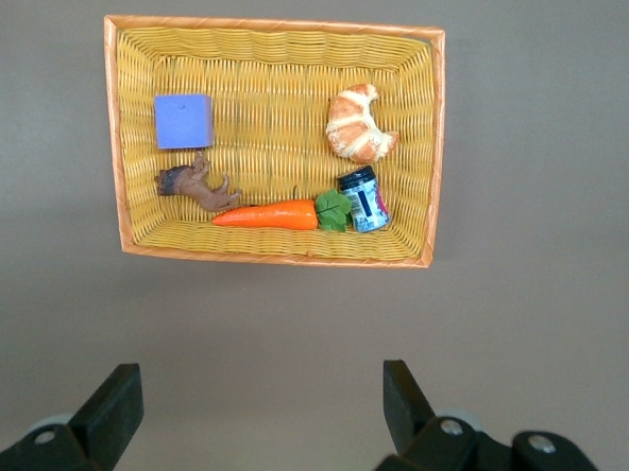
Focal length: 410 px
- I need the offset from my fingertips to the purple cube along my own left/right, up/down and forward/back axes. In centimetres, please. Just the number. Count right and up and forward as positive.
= -11.4, +13.7, +34.4
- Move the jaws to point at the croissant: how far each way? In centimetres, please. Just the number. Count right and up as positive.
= +9.4, +11.6
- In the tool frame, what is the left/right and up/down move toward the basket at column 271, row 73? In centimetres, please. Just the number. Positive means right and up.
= -1.2, +20.3
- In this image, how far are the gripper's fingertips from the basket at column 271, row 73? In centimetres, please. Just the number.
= 44.6
